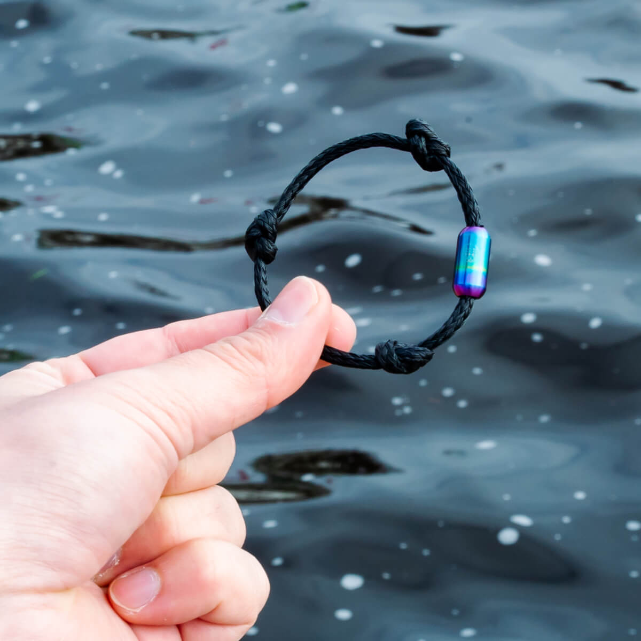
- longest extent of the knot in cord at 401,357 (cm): 1.6
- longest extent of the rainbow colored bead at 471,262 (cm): 1.9
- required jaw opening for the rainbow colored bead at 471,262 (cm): 0.9
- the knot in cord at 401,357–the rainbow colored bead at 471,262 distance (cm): 3.2
